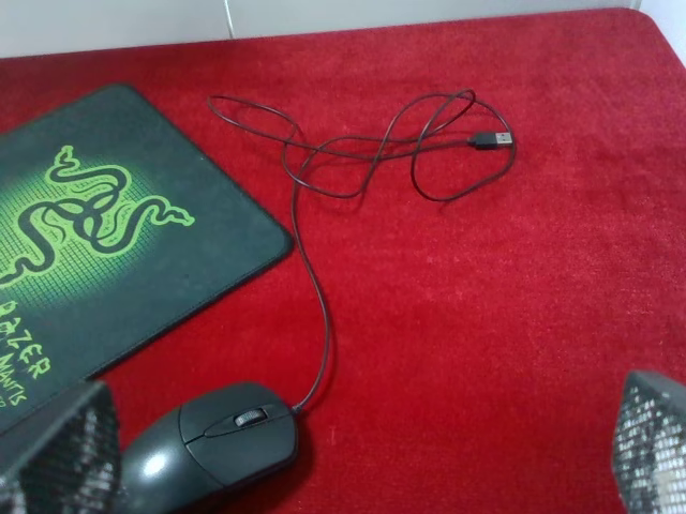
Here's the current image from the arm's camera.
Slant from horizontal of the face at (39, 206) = 1 degree
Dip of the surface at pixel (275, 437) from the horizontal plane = 23 degrees
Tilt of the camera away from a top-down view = 39 degrees
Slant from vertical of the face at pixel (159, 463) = 83 degrees
